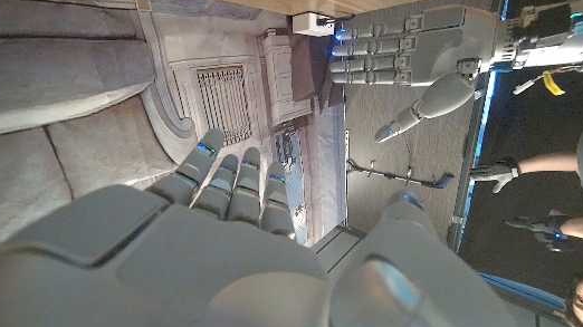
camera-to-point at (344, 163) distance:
1.15 m
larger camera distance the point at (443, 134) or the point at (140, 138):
the point at (443, 134)
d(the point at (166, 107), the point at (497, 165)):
1.55 m
